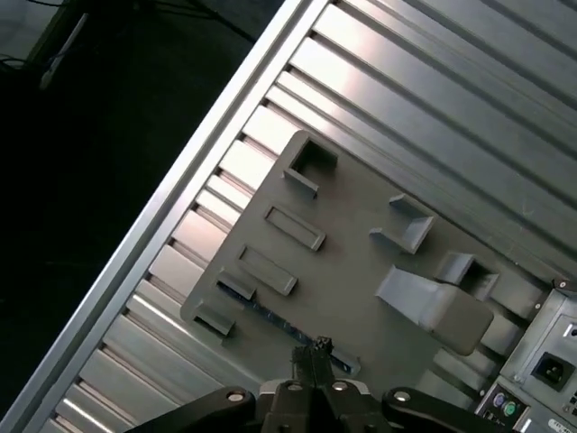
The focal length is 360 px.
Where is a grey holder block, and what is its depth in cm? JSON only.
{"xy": [251, 261], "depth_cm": 31.8}
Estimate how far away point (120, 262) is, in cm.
33.6
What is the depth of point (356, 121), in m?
0.336
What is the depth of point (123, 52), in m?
1.203
